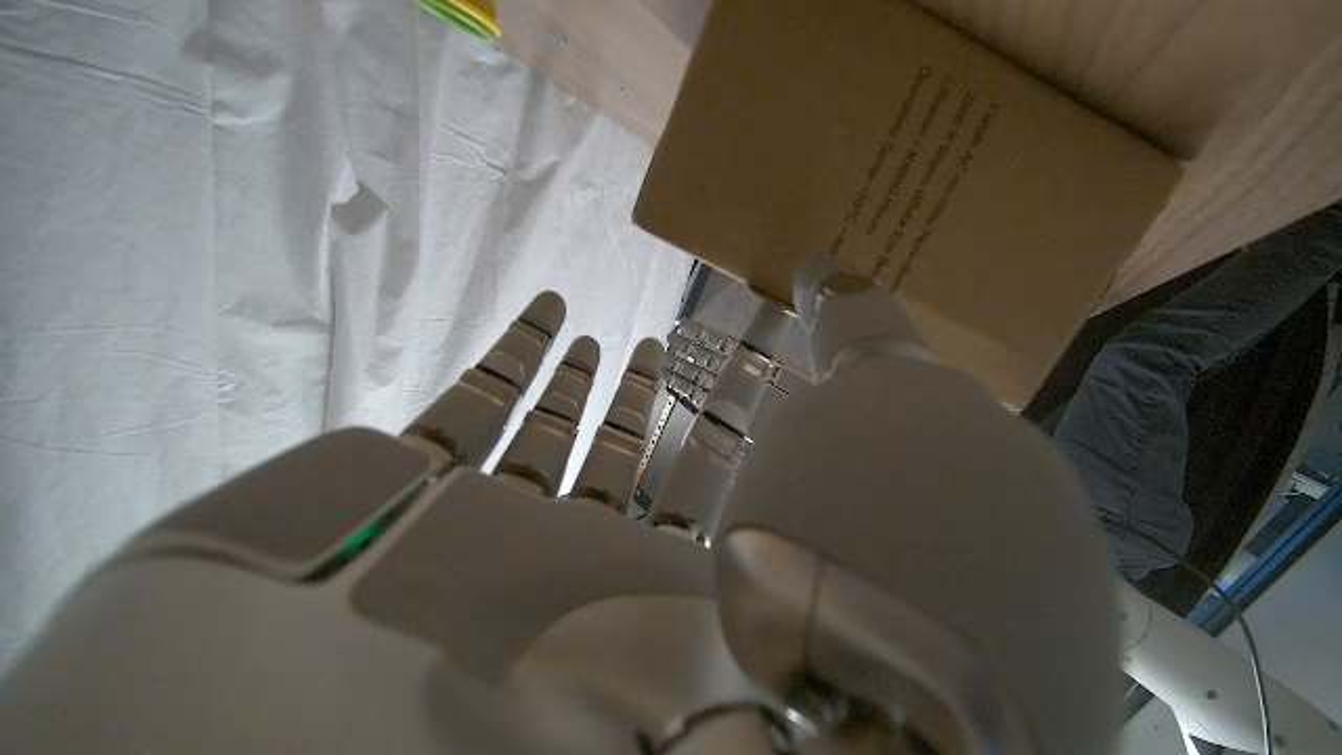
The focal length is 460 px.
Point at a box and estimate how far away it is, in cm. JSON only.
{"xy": [864, 145], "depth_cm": 14.5}
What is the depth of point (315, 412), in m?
0.705
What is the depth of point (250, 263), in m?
0.567
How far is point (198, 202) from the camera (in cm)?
50.7
